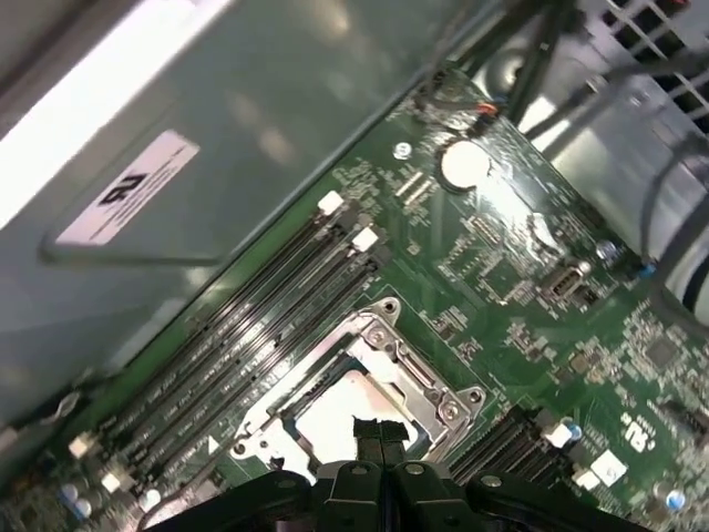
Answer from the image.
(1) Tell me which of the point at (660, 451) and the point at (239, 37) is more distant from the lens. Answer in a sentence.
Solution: Comparing how far the point at (660, 451) and the point at (239, 37) are from the camera, the farther is the point at (660, 451).
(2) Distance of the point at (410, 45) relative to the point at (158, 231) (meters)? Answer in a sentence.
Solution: The straight-line distance between the point at (158, 231) and the point at (410, 45) is 0.105 m.
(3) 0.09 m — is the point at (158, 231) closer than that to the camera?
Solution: no
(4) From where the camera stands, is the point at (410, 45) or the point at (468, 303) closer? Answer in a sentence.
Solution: Between the point at (410, 45) and the point at (468, 303), the one more in the foreground is the point at (410, 45).
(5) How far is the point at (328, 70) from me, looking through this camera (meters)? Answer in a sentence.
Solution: The camera is separated from the point at (328, 70) by 0.116 m.
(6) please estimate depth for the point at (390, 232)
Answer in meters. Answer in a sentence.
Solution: The image puts the point at (390, 232) at a depth of 0.199 m.
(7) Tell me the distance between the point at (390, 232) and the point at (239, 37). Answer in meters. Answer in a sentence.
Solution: distance from the point at (390, 232) to the point at (239, 37) is roughly 0.132 m
